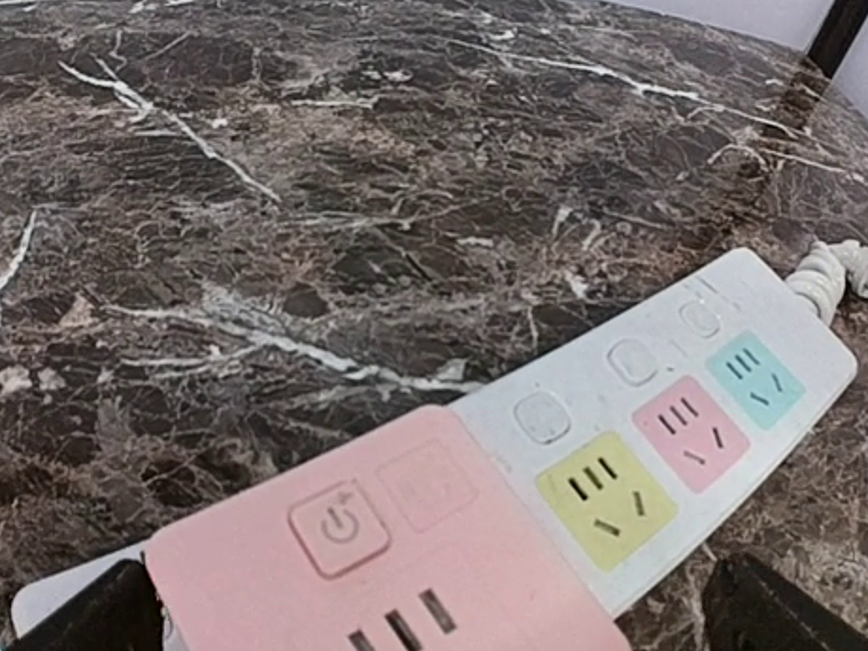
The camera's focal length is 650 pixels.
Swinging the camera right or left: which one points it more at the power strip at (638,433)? right
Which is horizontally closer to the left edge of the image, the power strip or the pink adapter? the pink adapter
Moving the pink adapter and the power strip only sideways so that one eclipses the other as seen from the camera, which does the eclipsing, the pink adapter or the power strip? the pink adapter
